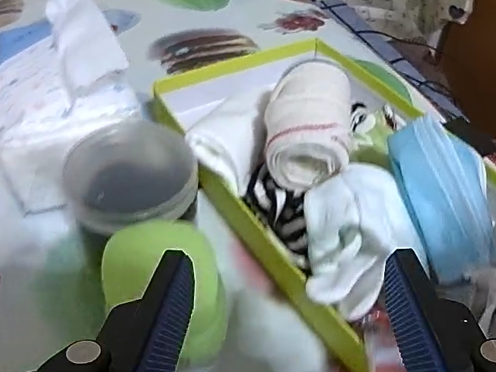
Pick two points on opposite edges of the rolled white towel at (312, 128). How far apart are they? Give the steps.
Actual size: about 4.7 cm
Edge pixels: (264, 128), (352, 128)
Size in the image = 352 - 264 = 88 px
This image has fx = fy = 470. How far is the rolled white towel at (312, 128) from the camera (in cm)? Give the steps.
Distance = focal length * actual size / size in the image = 470 * 4.7 / 88 = 25.1 cm
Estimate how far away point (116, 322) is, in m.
0.087
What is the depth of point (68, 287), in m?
0.227
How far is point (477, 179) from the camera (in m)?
0.230
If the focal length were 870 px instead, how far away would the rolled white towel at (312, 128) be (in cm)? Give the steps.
Distance = focal length * actual size / size in the image = 870 * 4.7 / 88 = 46.5 cm
